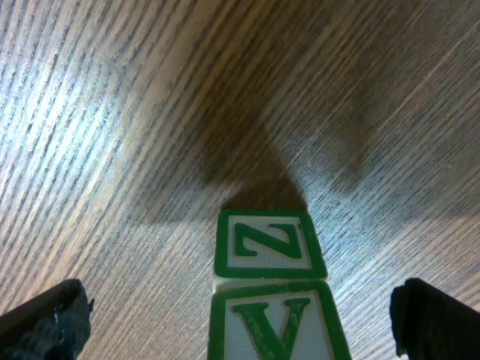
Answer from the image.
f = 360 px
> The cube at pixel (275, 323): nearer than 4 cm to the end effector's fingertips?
Yes.
